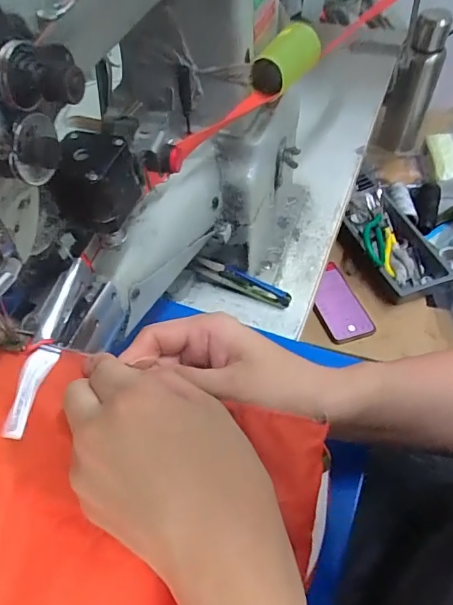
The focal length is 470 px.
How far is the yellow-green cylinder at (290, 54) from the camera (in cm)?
40.5
